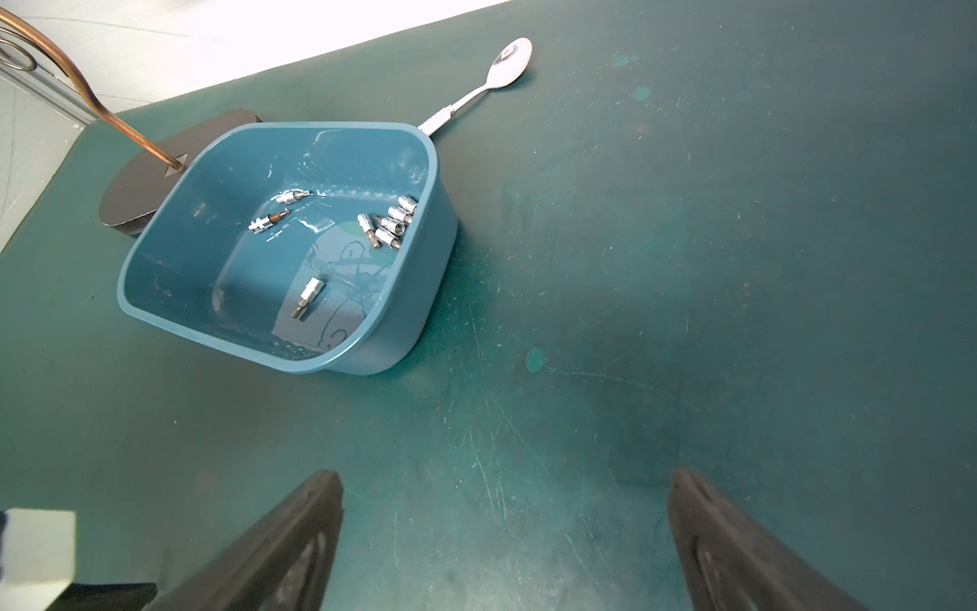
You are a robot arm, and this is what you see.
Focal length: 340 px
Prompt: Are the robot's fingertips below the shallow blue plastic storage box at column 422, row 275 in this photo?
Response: Yes.

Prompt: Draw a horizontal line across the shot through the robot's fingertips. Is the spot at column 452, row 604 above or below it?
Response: Below.

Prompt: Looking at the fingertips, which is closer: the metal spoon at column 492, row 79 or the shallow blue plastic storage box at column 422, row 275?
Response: The shallow blue plastic storage box.

